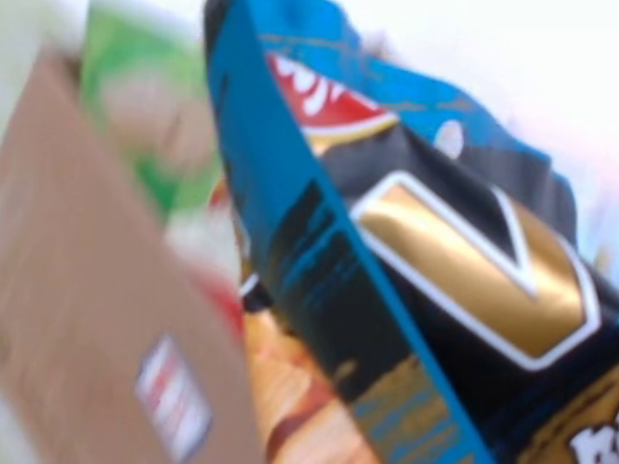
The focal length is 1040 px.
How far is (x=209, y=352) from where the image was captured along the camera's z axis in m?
0.36

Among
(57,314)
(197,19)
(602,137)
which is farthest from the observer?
(197,19)

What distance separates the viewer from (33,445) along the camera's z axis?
439 mm

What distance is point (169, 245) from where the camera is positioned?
0.37 metres

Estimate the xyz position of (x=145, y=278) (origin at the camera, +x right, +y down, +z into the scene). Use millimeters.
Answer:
(-60, 17, 378)

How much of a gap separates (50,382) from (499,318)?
14.16 inches

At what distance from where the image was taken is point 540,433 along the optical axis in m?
0.12

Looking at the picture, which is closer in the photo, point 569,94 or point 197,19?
point 569,94

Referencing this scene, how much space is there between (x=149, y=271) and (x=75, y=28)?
31.3cm

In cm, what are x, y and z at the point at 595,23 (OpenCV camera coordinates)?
(12.5, -9.1, 46.7)

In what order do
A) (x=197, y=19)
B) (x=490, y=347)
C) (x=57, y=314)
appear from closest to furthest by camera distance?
(x=490, y=347) → (x=57, y=314) → (x=197, y=19)

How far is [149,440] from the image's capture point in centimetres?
39.6

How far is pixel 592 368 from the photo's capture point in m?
0.11

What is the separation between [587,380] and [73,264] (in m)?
0.32

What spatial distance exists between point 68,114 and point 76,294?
0.234ft

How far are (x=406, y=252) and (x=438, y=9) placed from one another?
1.402 ft

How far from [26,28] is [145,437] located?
1.043ft

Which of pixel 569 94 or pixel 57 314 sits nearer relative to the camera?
pixel 57 314

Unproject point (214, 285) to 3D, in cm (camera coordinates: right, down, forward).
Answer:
(-3.3, 1.9, 36.3)

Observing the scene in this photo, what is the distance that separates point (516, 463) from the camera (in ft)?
0.38

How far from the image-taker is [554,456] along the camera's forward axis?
0.12 m

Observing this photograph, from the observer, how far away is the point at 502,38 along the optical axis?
19.65 inches
